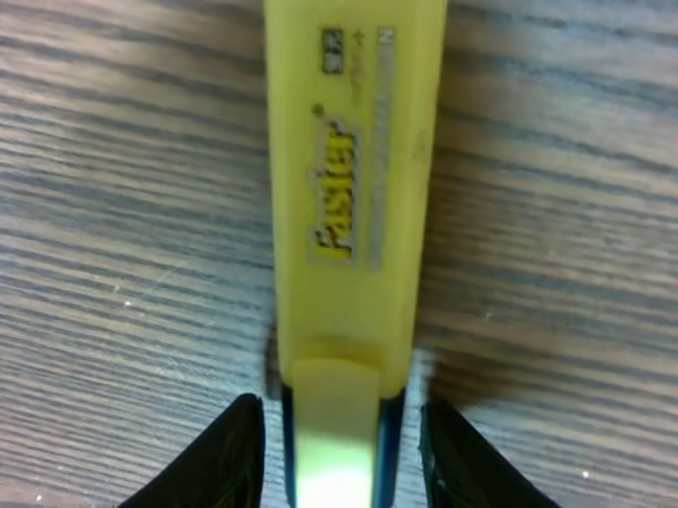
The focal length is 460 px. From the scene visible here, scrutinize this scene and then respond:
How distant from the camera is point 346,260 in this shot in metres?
0.07

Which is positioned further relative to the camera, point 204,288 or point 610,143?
point 204,288

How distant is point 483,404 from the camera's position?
3.81 inches

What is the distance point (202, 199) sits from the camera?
0.296ft

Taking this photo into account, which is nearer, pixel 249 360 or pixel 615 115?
pixel 615 115

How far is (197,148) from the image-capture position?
8.7 centimetres

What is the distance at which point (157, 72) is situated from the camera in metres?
0.08

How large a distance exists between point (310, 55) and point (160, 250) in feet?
0.17

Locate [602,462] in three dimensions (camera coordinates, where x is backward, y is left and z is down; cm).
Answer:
(-9.7, -5.7, 4.5)

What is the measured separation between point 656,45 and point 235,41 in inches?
2.66

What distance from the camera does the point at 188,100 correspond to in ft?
0.27

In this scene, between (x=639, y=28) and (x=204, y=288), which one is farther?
(x=204, y=288)

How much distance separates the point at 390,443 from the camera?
0.284 feet

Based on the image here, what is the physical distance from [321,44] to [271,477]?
100 millimetres

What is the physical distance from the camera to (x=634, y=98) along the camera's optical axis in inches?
2.83

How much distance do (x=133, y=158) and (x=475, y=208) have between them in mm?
66

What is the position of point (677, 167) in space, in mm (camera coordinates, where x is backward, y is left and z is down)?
(-74, -56, -14)
